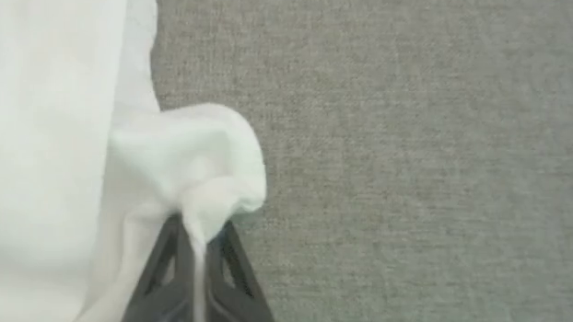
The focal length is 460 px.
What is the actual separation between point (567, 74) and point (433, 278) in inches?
2.60

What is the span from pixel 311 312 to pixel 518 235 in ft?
0.155

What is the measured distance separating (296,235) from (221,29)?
0.202 ft

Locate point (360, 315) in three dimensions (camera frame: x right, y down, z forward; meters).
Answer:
(0.015, 0.031, 0.095)

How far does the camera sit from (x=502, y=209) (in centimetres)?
11.0

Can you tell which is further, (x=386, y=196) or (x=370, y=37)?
(x=370, y=37)

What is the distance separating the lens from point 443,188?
11.0 cm

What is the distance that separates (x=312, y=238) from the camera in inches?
3.95

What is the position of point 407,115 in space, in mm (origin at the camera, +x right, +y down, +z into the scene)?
(28, -11, 117)

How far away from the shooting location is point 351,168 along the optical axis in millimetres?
109

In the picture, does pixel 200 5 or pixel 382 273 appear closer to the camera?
pixel 382 273

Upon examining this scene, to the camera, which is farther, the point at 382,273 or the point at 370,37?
the point at 370,37

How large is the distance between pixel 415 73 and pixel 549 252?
0.163 feet

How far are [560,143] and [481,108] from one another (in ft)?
0.061

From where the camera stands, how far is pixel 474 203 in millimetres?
109

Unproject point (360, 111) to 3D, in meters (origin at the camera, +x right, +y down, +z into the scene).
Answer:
(0.017, -0.012, 0.117)

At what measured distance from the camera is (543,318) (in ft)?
0.329

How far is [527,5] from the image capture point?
14.0cm

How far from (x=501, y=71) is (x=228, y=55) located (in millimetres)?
68

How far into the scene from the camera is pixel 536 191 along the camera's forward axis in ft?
0.371

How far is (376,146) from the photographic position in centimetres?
11.3
